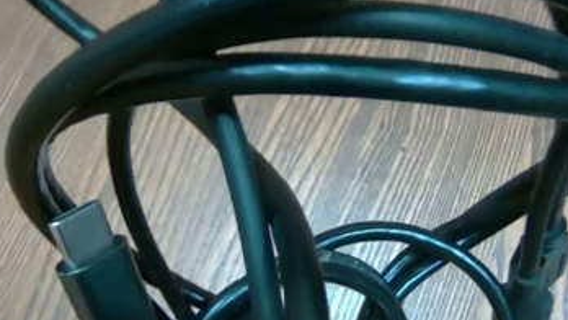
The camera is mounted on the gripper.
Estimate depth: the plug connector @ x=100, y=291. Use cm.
approximately 10.3 cm
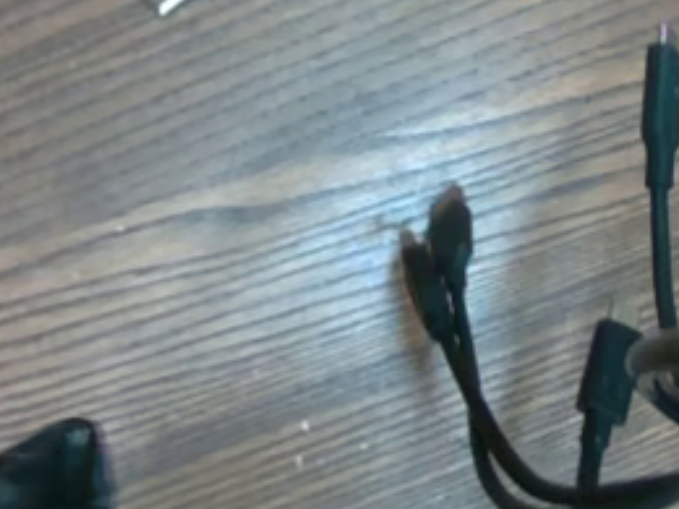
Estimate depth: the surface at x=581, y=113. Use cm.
approximately 29.9 cm
